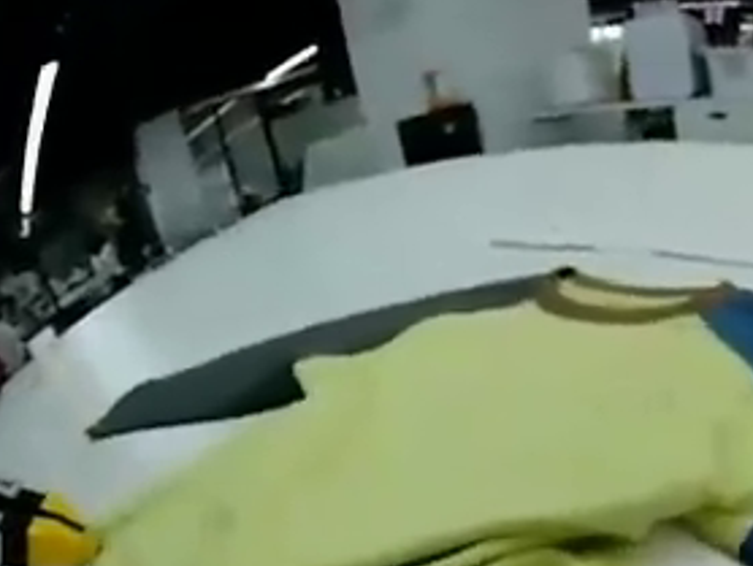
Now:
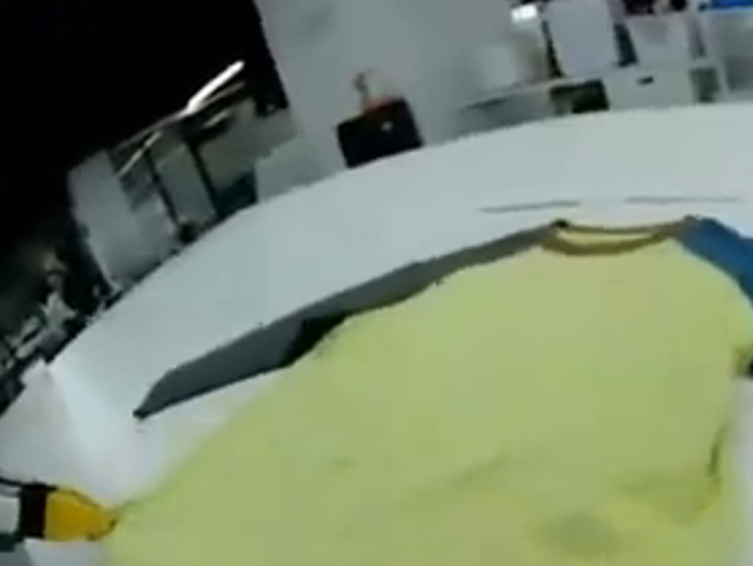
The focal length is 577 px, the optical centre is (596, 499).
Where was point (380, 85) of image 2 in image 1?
[449, 85]
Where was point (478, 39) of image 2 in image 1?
[553, 51]
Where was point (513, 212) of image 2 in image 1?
[526, 251]
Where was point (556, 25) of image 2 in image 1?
[633, 47]
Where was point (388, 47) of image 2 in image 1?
[462, 47]
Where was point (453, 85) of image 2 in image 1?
[522, 95]
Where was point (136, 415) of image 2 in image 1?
[96, 427]
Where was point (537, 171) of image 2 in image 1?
[568, 203]
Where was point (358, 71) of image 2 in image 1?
[429, 68]
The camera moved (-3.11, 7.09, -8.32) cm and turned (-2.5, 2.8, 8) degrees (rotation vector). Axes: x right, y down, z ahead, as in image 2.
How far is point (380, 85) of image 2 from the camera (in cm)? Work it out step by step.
In image 1: (449, 85)
Lens distortion: too large to triangulate
Depth ≈ 219.6 cm
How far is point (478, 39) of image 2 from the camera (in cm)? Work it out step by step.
In image 1: (553, 51)
Lens distortion: too large to triangulate
Depth ≈ 249.1 cm
